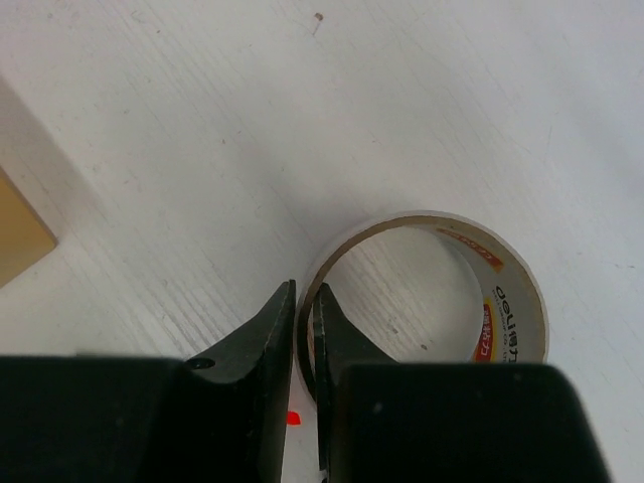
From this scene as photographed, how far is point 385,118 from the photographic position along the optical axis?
0.172 meters

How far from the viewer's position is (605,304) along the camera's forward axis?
181 mm

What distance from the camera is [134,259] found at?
167 mm

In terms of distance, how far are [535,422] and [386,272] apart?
14.3cm

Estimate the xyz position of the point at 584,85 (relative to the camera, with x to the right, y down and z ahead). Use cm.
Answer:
(12.0, -7.4, 17.8)

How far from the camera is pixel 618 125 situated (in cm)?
17.9

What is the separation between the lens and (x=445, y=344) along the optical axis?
0.577 feet

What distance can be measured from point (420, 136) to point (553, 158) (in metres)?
0.063

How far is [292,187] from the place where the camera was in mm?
171

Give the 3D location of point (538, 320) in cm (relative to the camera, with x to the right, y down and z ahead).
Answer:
(7.6, 2.6, 13.8)

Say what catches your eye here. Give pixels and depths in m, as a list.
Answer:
- matte white tabletop (202, 121): 0.168 m

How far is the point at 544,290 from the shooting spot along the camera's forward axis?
0.179 m

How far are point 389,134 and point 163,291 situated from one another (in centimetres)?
11.9

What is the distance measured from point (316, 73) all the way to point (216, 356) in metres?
0.135

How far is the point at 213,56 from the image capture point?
0.549 feet
